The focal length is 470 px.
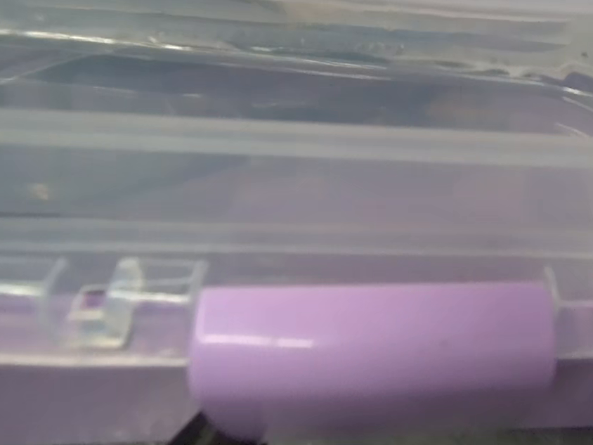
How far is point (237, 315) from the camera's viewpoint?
70mm

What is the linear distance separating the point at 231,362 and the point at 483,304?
0.034 m

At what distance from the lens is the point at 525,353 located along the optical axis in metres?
0.062

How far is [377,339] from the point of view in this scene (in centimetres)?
6.6

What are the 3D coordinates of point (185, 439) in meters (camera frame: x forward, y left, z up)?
(0.090, 0.016, -0.031)

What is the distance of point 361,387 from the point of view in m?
0.067

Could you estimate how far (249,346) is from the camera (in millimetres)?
68

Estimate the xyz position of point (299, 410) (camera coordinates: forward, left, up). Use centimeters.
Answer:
(7.0, -0.2, -2.3)

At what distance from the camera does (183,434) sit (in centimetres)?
9.1

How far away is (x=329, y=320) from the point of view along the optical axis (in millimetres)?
67

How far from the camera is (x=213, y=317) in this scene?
7.0cm

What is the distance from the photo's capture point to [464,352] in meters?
0.063

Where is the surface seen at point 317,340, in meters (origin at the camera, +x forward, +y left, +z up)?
(0.067, -0.004, -0.014)
